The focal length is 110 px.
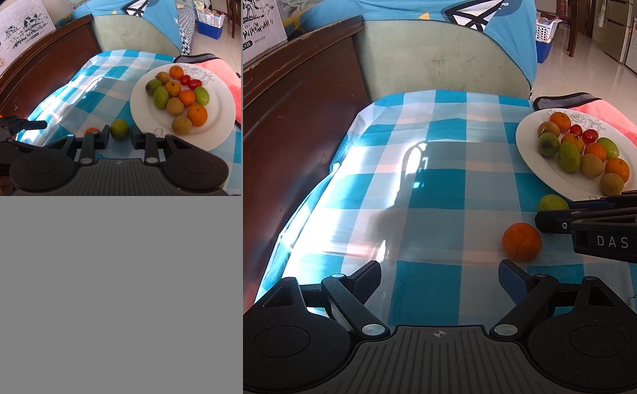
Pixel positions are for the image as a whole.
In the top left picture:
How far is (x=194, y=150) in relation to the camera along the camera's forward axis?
5.8 cm

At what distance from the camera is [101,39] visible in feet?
1.30

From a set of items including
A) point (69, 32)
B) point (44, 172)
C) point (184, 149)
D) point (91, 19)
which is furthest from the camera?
point (91, 19)

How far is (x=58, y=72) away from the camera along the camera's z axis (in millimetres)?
317

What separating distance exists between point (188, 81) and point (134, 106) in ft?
0.39

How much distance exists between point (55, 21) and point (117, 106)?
2.308ft

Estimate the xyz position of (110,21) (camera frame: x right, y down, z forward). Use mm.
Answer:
(-30, -273, 313)

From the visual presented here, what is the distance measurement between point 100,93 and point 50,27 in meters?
0.30

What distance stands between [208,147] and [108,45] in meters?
0.44

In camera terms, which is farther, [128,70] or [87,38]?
[87,38]

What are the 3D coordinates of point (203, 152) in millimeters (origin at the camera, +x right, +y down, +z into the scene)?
(57, 34, 53)

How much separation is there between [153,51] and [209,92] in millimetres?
221

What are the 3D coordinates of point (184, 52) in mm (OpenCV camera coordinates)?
(257, -192, 353)

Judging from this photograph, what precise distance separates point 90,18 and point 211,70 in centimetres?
41.8

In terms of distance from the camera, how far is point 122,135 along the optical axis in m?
0.14

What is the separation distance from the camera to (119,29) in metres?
0.33

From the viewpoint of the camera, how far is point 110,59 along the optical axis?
37.8cm

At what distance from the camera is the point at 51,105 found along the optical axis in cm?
30.1

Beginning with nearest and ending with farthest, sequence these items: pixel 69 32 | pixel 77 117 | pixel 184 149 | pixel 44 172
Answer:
pixel 44 172, pixel 184 149, pixel 77 117, pixel 69 32

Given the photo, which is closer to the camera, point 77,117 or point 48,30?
point 77,117

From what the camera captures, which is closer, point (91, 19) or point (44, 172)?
point (44, 172)

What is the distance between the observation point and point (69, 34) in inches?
11.70

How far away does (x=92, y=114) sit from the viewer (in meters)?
0.22
